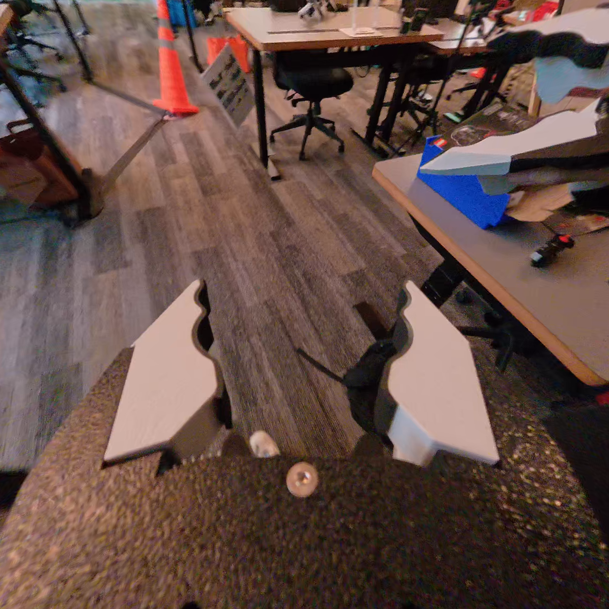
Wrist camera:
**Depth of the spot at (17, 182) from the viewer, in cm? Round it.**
Roughly 149 cm from the viewpoint.

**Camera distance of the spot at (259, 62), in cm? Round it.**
161 cm or so.

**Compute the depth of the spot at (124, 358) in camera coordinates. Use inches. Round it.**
About 3 in.

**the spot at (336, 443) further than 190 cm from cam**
No.

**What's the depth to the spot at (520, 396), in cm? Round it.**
Depth: 117 cm.

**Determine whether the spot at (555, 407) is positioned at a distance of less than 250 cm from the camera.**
Yes.

